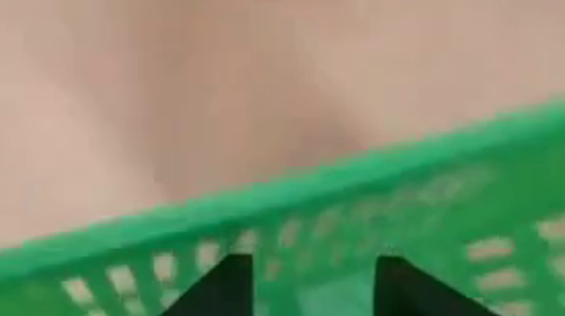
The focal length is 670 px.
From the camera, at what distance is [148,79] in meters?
0.160

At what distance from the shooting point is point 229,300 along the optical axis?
9.0cm

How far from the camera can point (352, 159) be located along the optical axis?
160mm

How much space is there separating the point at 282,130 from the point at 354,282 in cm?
4.0

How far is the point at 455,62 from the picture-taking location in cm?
17.6

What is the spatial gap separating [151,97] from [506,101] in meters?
0.091

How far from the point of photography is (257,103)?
163 mm

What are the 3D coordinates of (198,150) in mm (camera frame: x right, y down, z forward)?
(-20, -2, 157)

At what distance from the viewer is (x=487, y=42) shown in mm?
180

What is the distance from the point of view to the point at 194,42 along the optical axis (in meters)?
0.164

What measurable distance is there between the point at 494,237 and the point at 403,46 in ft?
0.176

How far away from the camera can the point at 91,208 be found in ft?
0.485

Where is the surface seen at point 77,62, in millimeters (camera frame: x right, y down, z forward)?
(-49, -23, 157)

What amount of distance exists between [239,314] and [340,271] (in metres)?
0.066

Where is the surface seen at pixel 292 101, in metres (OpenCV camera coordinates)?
(0.002, -0.014, 0.164)

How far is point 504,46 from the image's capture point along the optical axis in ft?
0.591
